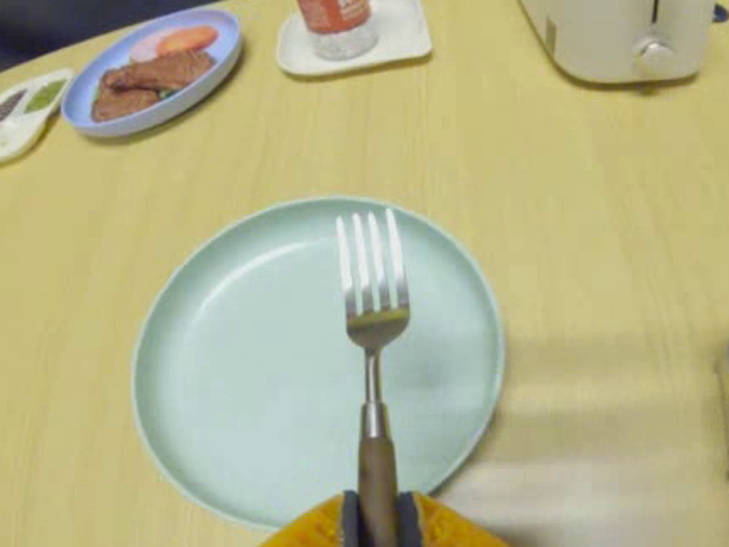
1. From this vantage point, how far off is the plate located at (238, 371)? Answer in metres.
Around 0.295 metres.
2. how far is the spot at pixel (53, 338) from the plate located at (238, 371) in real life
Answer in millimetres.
Around 160 millimetres.
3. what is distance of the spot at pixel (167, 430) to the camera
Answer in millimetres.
Around 273 millimetres.
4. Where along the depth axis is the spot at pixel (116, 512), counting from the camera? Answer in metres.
Around 0.260 metres.
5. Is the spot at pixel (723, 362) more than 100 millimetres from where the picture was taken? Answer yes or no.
Yes.
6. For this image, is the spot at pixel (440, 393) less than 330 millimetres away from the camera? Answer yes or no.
Yes.
